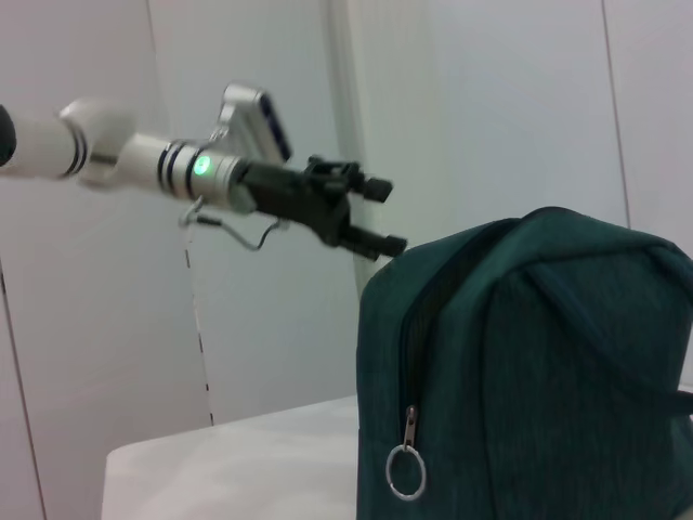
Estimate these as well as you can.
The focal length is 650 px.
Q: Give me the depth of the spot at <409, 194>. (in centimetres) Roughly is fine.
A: I'd say 113 centimetres.
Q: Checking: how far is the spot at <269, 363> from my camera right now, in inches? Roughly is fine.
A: Estimated at 48 inches.
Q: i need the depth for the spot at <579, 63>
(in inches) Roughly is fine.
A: Estimated at 28 inches.
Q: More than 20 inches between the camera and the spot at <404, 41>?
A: yes
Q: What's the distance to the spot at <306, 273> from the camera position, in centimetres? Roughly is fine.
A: Maybe 125 centimetres.
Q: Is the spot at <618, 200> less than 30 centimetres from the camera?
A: no
